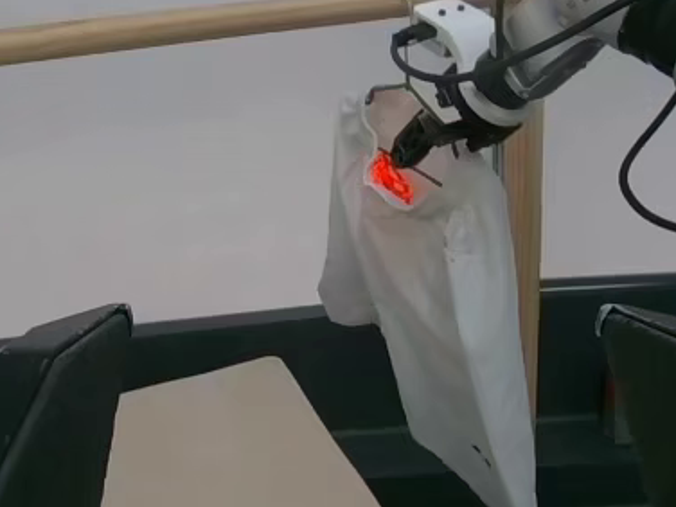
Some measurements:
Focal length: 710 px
- What is the depth value of the wooden rod near x=85, y=35, in mm? Roughly is fine. Format: JSON
- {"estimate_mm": 604}
- How far do you reckon the white shorts near x=443, y=311 is from the wooden rod near x=85, y=35, in mm? Roughly is fine. Format: JSON
- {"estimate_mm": 383}
- Find the distance between the white shorts near x=443, y=311 and the camera. Give it in mm. Roughly is fine. Format: JSON
- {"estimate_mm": 566}
- State how much farther from the camera the spot at x=286, y=470 is than the spot at x=8, y=401. Give it in mm. Roughly is fine. Format: JSON
- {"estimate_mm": 448}
- How far does the camera sit from the spot at x=47, y=468, in mm? Roughly is fine. Format: JSON
- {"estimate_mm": 70}
